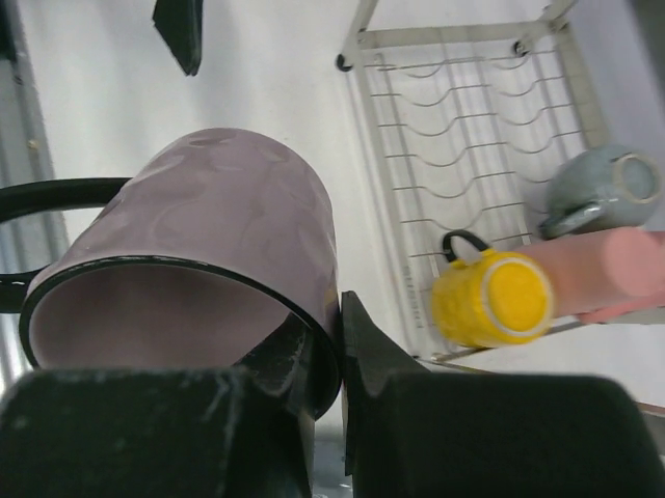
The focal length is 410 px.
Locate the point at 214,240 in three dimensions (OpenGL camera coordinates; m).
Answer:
(-0.029, 0.003, -0.097)

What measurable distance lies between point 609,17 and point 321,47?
41.4cm

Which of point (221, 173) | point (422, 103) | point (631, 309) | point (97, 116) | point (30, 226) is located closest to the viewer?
point (221, 173)

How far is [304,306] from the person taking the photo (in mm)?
102

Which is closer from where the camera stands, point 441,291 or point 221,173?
point 221,173

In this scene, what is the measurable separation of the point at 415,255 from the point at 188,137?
0.372 metres

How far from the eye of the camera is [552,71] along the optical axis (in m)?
0.572

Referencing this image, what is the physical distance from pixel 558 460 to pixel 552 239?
1.468 ft

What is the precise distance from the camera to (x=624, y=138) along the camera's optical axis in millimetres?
572

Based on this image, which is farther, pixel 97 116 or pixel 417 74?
pixel 417 74

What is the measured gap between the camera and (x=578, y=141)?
55.4 centimetres

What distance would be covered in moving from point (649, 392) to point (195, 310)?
59.7cm

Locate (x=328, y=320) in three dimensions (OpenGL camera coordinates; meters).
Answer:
(-0.001, -0.018, -0.109)

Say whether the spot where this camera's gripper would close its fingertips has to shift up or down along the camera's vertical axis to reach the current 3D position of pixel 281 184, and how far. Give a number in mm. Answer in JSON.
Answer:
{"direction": "up", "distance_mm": 39}

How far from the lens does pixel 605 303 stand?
0.348m

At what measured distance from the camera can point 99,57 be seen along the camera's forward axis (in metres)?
0.458

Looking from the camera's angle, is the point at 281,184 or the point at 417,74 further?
the point at 417,74

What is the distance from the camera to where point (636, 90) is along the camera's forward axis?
0.550 meters

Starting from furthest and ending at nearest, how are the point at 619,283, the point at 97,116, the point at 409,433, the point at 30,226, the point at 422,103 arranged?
the point at 422,103 > the point at 97,116 > the point at 30,226 > the point at 619,283 > the point at 409,433

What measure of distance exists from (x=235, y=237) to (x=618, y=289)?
343 mm

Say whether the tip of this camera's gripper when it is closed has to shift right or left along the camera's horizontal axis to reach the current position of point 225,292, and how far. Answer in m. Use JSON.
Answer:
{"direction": "left", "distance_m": 0.043}

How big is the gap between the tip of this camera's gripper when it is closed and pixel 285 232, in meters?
0.044

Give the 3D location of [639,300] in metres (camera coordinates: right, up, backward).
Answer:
(0.261, -0.042, -0.342)

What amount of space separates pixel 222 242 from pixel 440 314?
341 mm

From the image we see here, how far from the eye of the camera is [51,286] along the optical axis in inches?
3.68

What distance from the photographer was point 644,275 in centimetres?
32.6

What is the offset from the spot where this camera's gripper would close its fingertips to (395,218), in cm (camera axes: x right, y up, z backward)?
(6.6, 5.3, -27.5)
